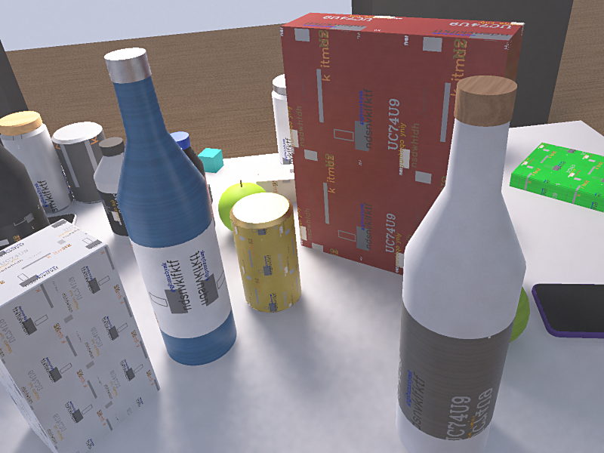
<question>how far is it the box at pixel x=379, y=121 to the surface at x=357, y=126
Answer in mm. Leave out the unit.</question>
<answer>26</answer>
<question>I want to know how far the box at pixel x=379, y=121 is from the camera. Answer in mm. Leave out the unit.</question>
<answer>507</answer>
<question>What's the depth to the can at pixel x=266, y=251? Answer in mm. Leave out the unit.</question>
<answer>512</answer>
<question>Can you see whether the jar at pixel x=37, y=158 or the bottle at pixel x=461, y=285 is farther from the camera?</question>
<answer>jar</answer>
